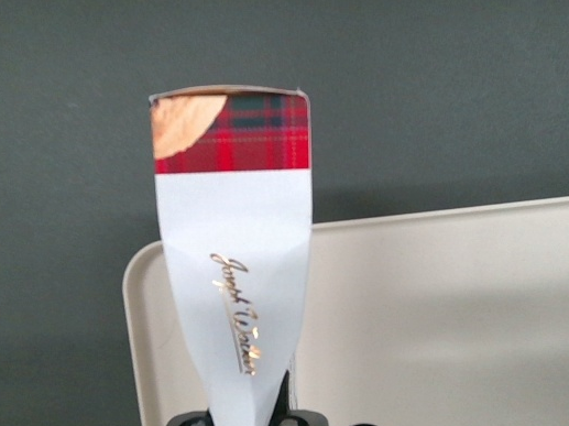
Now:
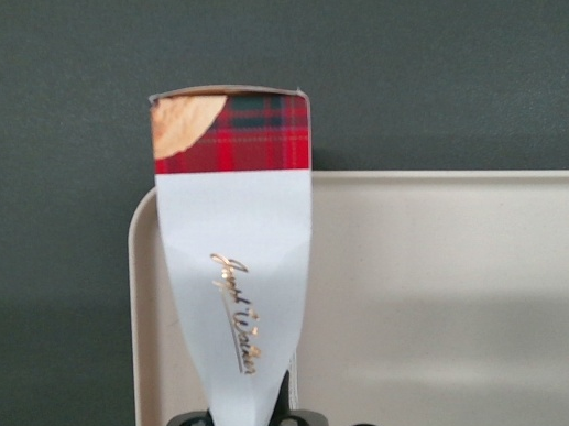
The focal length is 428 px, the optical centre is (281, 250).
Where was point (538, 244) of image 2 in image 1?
[415, 264]
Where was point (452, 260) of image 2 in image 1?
[355, 282]
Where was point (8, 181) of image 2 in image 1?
[42, 258]
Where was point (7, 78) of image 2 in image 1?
[34, 189]
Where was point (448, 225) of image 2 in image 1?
[349, 258]
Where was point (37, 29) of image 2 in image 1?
[52, 153]
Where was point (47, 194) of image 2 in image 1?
[69, 265]
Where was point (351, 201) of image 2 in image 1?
hidden
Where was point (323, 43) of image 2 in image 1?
hidden
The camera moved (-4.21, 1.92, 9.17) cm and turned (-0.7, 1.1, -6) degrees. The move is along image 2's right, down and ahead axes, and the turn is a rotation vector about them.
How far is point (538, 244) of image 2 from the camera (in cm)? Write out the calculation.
Match in image 1: (415, 264)
Lens distortion: small
Without the rotation = (415, 264) rotated by (0.7, -1.1, 6) degrees = (404, 272)
Parallax in x = 404 − 538 = -134 px
Pixels from centre = 404 − 281 = 123 px
Depth = (focal length × move right − pixels from centre × move ahead) ÷ parallax = (428 × (-4.21) − 123 × 9.17) ÷ (-134) = (-1801.88 − 1127.91) ÷ (-134) = -2929.79 ÷ (-134) = 21.9 cm
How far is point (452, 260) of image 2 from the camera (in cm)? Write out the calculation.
Match in image 1: (355, 282)
Lens distortion: small
Without the rotation = (355, 282) rotated by (0.7, -1.1, 6) degrees = (343, 284)
Parallax in x = 343 − 452 = -109 px
Pixels from centre = 343 − 281 = 62 px
Depth = (focal length × move right − pixels from centre × move ahead) ÷ parallax = (428 × (-4.21) − 62 × 9.17) ÷ (-109) = (-1801.88 − 568.54) ÷ (-109) = -2370.42 ÷ (-109) = 21.7 cm
